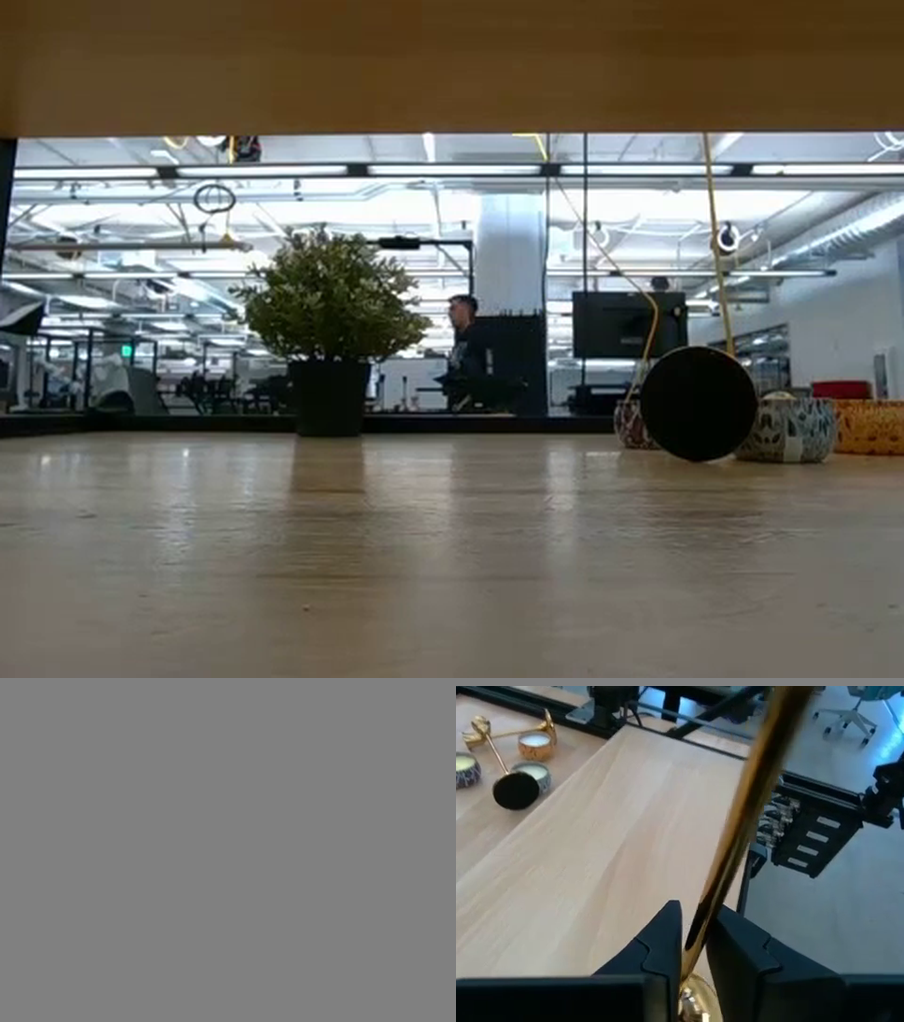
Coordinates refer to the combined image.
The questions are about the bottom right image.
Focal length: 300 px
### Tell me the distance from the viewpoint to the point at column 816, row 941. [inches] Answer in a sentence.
Measured from the camera, the point at column 816, row 941 is 57.5 inches away.

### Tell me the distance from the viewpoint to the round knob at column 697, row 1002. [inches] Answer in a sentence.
Measured from the camera, the round knob at column 697, row 1002 is 7.0 inches away.

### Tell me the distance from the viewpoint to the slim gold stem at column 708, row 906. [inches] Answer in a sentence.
Measured from the camera, the slim gold stem at column 708, row 906 is 3.4 inches away.

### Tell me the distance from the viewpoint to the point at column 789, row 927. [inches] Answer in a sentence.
Measured from the camera, the point at column 789, row 927 is 58.7 inches away.

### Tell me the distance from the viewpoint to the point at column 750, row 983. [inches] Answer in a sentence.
Measured from the camera, the point at column 750, row 983 is 2.6 inches away.

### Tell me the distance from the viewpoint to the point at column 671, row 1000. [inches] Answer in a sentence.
Measured from the camera, the point at column 671, row 1000 is 2.6 inches away.

